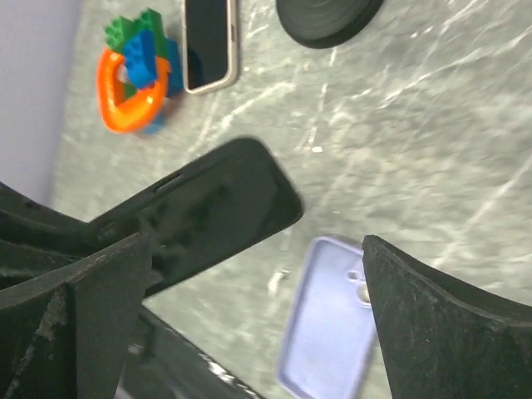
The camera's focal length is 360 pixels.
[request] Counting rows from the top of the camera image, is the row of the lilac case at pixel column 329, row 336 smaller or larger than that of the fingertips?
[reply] Larger
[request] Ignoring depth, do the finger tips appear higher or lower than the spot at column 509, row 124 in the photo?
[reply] Lower
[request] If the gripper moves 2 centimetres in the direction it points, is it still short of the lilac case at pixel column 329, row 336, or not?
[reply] yep
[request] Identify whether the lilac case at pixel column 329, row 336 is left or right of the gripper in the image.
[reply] Right!
